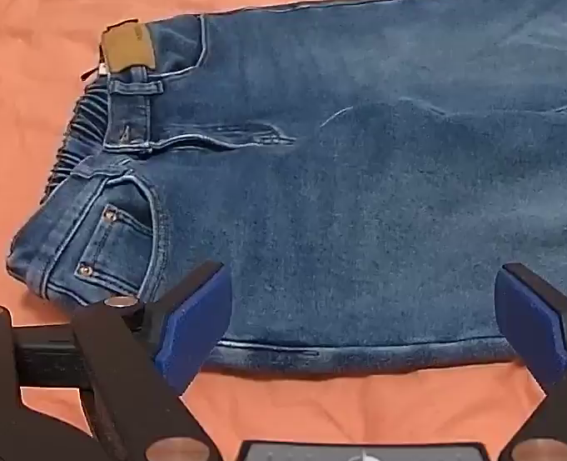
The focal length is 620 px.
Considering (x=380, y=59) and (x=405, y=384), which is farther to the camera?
(x=380, y=59)

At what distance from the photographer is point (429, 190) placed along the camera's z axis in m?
0.46

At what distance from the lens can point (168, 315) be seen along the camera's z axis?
109mm

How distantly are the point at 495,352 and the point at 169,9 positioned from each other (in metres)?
0.56

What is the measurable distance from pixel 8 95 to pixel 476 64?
510 mm

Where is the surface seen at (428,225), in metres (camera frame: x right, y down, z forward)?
(0.107, -0.003, 0.450)

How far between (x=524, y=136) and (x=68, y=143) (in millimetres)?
392

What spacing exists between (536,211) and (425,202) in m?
0.09

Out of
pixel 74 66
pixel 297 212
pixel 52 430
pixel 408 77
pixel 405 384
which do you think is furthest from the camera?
pixel 74 66

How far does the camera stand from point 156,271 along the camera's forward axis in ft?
1.42

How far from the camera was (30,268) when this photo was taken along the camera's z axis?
408mm

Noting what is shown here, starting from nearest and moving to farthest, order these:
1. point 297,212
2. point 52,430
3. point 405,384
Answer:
point 52,430 < point 405,384 < point 297,212

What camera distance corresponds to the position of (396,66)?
0.58m

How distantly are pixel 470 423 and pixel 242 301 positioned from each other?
17.2 cm

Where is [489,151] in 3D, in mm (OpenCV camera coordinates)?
(164, -61, 468)

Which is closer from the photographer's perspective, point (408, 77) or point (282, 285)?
point (282, 285)

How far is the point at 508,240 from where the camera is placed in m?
0.43

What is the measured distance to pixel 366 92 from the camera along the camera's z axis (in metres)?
0.56

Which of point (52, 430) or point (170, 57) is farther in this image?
point (170, 57)

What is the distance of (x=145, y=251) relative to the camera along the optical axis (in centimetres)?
44.2

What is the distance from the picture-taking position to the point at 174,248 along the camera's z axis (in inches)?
17.50

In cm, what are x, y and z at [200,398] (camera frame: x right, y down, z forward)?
(-5.6, 11.2, 39.9)

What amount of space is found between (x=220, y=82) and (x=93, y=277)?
0.26 m
